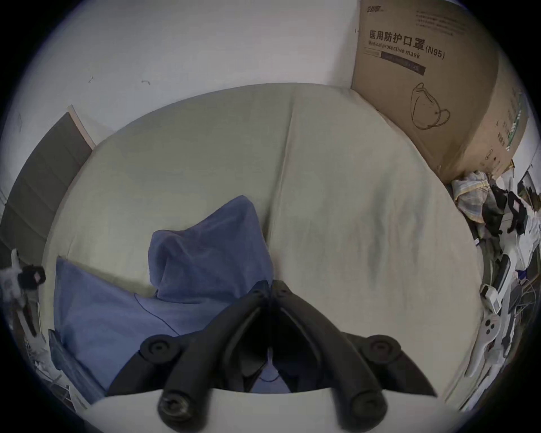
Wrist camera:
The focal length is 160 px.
how far away is the spot at (293, 199) from the camera in this shot
Report lengths in millimetres. No need to be exact. Tell me briefly.
Approximately 196 millimeters.
how far away is the spot at (320, 242) from the camera in this shot
Report lengths in millimetres. No need to be exact. Tell me briefly.
Approximately 167 millimeters.
how far away is the spot at (242, 121) from the camera in this shot
Report lengths in millimetres. No need to be exact. Tell me briefly.
Approximately 314 millimeters.
how far away is the spot at (277, 81) from the camera in this shot
Report lengths in millimetres. No need to be exact. Tell me briefly.
Approximately 507 millimeters.
how far away is the spot at (276, 148) from the camera in this shot
Report lengths in millimetres. No need to be exact. Tell me briefly.
Approximately 251 millimeters.
how far away is the spot at (166, 322) from the camera in this shot
Report lengths in millimetres. No need to be exact. Tell me briefly.
Approximately 122 millimeters.
